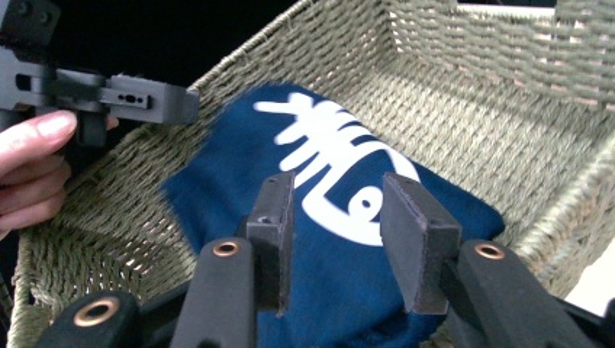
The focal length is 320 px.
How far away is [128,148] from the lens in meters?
0.255

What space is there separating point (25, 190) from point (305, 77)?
240 mm

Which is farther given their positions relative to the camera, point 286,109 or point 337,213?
point 286,109

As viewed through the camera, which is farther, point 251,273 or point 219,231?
point 219,231

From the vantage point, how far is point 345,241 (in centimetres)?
20.0

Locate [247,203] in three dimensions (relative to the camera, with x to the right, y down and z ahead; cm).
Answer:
(-4.6, 2.3, 24.2)

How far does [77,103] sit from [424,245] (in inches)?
7.84

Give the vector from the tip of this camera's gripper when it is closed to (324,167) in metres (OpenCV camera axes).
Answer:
(0.004, -0.011, 0.121)

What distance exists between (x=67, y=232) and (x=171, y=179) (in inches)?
3.58

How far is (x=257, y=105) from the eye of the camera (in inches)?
10.92

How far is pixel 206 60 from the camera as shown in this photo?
14.29 inches

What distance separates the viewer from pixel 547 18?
0.222 m

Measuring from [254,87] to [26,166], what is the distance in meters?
0.176

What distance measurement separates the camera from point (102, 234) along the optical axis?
27.2 cm

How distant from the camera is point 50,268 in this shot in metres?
0.217

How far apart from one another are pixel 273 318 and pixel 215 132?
0.165 meters

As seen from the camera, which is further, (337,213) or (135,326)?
(337,213)

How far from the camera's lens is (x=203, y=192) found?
0.848ft

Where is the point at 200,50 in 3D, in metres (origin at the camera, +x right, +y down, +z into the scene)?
(-0.121, -0.141, 0.358)

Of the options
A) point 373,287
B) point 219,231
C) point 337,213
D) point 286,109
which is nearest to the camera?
point 373,287

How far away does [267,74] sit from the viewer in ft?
0.967

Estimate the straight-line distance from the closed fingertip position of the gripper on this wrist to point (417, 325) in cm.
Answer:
10.1

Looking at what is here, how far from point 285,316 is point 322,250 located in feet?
0.152

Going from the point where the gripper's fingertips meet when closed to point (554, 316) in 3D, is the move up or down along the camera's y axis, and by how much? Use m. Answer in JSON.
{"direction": "down", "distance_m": 0.016}

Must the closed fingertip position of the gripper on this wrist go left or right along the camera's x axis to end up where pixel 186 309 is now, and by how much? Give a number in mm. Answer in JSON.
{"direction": "left", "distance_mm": 29}

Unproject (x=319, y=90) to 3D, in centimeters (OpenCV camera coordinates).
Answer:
(1.4, -8.8, 33.4)

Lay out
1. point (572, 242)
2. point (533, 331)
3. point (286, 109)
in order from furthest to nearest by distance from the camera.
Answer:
point (286, 109) → point (572, 242) → point (533, 331)
